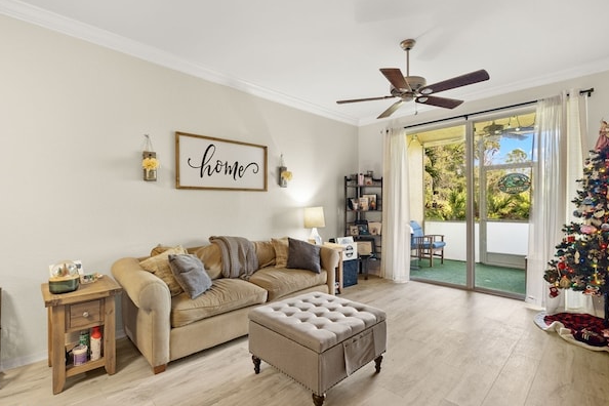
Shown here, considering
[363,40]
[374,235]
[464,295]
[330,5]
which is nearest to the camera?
[330,5]

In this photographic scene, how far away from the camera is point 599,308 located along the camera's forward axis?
10.6 ft

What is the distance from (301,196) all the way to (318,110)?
1451 mm

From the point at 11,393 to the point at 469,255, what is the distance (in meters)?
5.03

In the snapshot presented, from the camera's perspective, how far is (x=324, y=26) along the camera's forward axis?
2705 millimetres

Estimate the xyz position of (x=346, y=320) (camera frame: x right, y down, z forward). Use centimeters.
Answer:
(30, 83, 213)

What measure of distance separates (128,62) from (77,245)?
6.00 feet

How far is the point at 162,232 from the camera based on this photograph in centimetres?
328

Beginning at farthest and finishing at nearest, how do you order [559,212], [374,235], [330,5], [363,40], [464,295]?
[374,235] → [464,295] → [559,212] → [363,40] → [330,5]

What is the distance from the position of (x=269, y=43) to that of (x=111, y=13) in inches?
52.7

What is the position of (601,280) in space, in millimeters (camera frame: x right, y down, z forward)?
(2800, 731, 2775)

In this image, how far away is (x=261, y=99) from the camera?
4.19 m

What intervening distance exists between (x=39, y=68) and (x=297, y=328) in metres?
2.99

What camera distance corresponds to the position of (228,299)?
272 centimetres

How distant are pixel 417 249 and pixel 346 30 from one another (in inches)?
152

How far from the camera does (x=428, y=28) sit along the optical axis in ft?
8.89

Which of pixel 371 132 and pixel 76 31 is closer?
pixel 76 31

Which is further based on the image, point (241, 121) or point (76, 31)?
point (241, 121)

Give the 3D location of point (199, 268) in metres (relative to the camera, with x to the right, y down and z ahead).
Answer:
(-0.96, 0.60, 2.80)

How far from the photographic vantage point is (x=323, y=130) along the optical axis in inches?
200

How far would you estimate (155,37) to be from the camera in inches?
116

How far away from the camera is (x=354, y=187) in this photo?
5.56m

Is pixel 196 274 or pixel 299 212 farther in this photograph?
pixel 299 212
